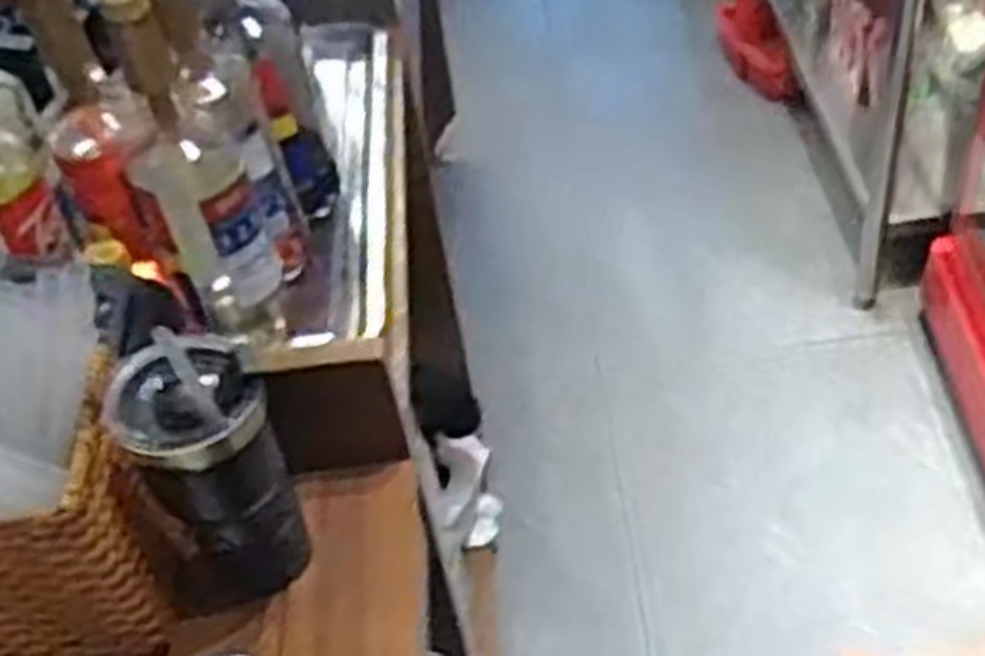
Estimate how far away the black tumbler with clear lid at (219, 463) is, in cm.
67.3
